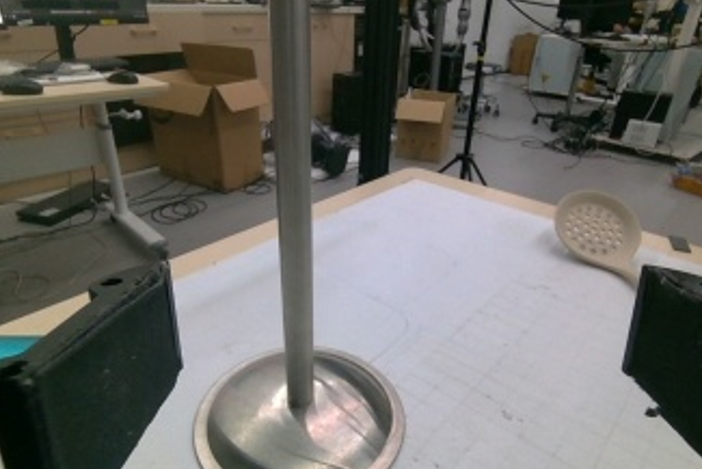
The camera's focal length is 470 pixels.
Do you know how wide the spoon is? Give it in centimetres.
10.2
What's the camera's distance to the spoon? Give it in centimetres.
56.8
